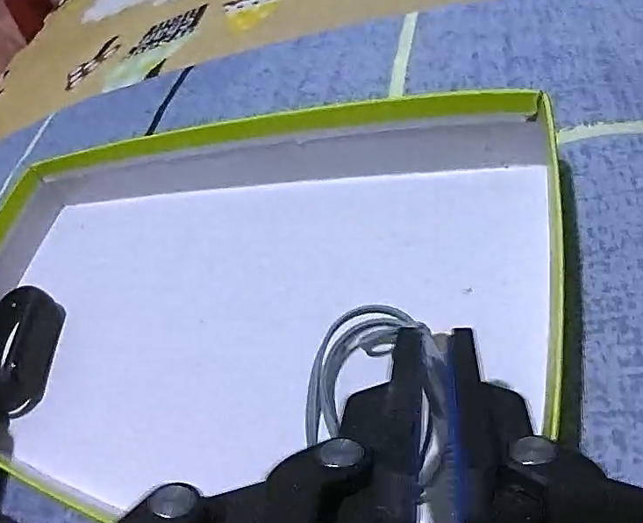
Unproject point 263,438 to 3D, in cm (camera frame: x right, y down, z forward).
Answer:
(-1.9, 5.4, 16.0)

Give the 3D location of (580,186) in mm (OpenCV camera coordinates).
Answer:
(87, -25, 167)

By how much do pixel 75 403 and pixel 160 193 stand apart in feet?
0.36

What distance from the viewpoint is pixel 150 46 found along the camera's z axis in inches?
23.46

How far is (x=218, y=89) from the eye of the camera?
0.998 ft

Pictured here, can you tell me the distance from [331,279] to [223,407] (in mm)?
57

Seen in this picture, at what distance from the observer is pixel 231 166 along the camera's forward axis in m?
0.23

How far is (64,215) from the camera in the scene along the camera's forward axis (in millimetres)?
292

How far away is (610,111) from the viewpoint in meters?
0.18

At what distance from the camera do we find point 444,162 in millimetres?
191

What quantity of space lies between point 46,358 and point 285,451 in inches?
5.10

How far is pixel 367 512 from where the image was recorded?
0.07 metres

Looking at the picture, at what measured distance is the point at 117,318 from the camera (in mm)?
220

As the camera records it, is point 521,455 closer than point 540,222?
Yes

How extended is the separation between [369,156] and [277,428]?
104 mm

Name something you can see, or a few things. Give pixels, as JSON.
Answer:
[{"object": "thin silver-white necklace", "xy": [346, 350]}]

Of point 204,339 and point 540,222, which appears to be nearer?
point 540,222

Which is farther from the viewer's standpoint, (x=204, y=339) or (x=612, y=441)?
(x=204, y=339)
